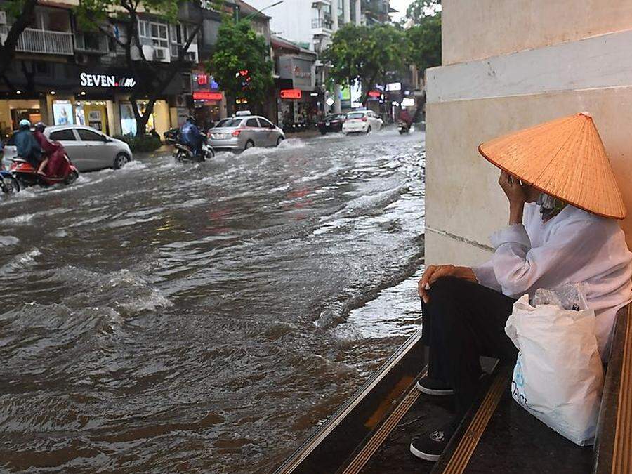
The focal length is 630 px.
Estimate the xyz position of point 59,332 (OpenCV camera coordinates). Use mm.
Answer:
(-1948, 725, 4718)

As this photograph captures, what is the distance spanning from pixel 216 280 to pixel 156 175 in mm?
10896

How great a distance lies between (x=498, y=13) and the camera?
11.8ft

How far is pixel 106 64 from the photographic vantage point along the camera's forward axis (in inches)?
1166

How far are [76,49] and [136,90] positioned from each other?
10.4 feet

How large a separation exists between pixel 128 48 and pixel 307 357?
84.2ft

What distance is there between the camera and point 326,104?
190 feet

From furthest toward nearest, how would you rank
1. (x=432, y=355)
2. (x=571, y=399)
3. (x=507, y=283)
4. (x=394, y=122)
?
(x=394, y=122) → (x=432, y=355) → (x=507, y=283) → (x=571, y=399)

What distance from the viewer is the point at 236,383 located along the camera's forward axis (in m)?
3.85

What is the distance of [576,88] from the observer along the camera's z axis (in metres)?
2.98

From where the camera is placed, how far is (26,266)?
6.76 meters

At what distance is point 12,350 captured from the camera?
14.4ft

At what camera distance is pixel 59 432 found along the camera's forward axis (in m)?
3.28

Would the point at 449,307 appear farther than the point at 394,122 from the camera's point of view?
No

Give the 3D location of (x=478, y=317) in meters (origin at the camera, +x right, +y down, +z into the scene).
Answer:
(0.65, 0.32, 2.56)

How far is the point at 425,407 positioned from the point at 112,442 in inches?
62.4

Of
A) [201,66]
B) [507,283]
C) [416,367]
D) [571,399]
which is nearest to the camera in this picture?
[571,399]

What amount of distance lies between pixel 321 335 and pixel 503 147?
244 centimetres

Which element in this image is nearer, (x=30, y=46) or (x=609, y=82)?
(x=609, y=82)

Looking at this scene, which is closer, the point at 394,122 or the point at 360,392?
the point at 360,392

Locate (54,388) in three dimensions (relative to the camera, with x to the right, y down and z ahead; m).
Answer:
(-1.59, 0.92, 3.78)

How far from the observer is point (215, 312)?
16.9ft

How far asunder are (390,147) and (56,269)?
62.1 ft
